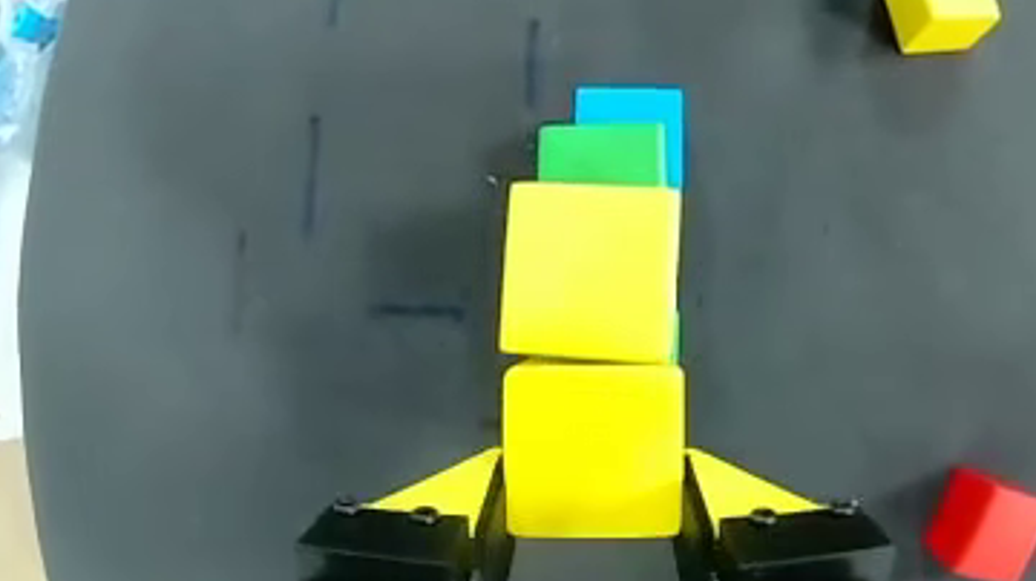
How wide is the top yellow cube seen at (x=588, y=271) where the fingers would close on it? Use cm. Round it. Reply in plain English. -> It measures about 3 cm.
Tell me the distance between the camera and the top yellow cube seen at (x=588, y=271). Use cm. Round it. Reply in plain English. -> Roughly 10 cm.
